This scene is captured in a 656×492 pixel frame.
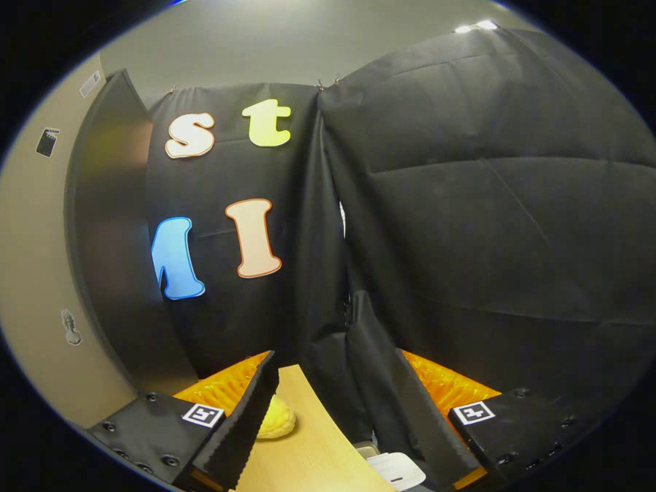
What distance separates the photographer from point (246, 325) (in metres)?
0.790

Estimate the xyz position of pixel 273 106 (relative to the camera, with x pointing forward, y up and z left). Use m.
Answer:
(0.837, 0.696, 0.244)

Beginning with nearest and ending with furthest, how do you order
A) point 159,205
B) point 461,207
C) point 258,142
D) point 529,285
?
point 529,285
point 461,207
point 159,205
point 258,142

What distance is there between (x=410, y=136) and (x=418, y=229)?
0.303m

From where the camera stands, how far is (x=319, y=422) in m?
0.445

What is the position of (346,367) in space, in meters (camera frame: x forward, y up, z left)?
(0.825, -0.554, -0.071)

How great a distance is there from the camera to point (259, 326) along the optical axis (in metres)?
0.813

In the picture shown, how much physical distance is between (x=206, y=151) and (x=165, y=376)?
828mm

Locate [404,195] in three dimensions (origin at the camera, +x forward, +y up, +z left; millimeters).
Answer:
(611, 160, -209)

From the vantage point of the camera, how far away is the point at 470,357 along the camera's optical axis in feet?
1.519

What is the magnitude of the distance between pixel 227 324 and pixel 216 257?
0.278 meters

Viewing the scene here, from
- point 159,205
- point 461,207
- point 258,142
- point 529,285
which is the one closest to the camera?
point 529,285

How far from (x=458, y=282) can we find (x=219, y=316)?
2.547ft

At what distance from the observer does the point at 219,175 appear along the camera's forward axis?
752mm

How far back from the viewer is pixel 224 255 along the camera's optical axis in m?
0.761

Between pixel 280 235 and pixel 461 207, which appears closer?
pixel 461 207

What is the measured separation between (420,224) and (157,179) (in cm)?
86.5

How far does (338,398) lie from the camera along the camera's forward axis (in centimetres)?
82.1

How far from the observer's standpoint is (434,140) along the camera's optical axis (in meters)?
0.507

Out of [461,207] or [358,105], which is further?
[358,105]

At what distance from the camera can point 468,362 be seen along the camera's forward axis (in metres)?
0.465

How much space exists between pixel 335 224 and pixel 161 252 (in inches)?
24.42

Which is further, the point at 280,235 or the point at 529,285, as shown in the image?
the point at 280,235
